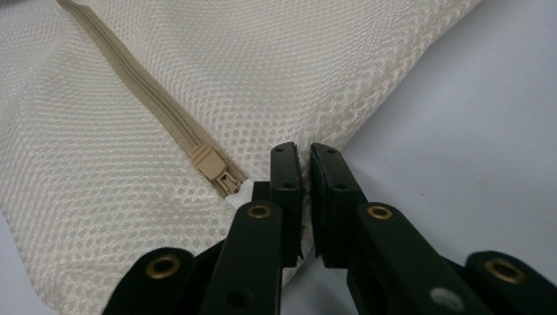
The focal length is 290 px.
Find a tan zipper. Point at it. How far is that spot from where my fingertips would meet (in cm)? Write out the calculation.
Where the fingertips would meet: pixel (300, 173), depth ≈ 11.2 cm
Tan zipper: pixel (212, 160), depth ≈ 11.6 cm
Ahead = object depth - fingertip depth = 11.6 - 11.2 = 0.4 cm
Right of the fingertips ≈ -3.6 cm
Down from the fingertips ≈ -0.5 cm
Total distance = √(ahead² + right² + down²) = √(0.4² + (-3.6)² + (-0.5)²) = 3.7 cm
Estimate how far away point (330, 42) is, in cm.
14.6
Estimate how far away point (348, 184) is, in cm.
7.5
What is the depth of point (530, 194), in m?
0.100
